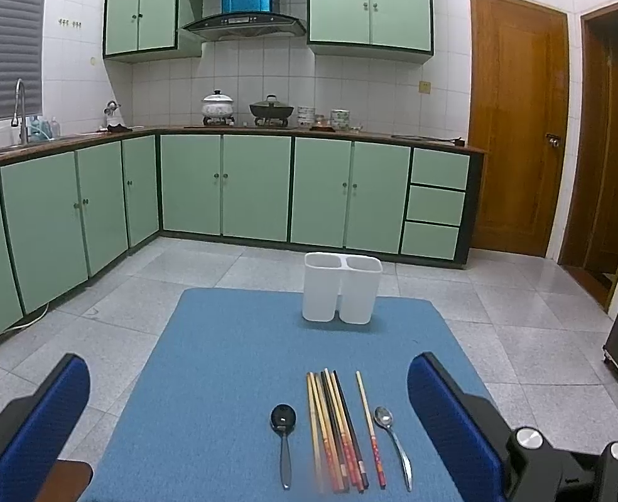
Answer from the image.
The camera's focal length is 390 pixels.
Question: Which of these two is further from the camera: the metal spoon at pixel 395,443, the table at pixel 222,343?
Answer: table

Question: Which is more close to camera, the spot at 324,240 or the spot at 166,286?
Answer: spot at 166,286

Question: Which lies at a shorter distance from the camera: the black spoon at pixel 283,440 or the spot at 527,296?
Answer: black spoon at pixel 283,440

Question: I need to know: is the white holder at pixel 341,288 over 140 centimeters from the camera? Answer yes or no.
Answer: No.

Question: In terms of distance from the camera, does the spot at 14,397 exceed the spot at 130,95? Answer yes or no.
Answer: No.

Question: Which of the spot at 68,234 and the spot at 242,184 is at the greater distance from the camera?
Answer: spot at 242,184

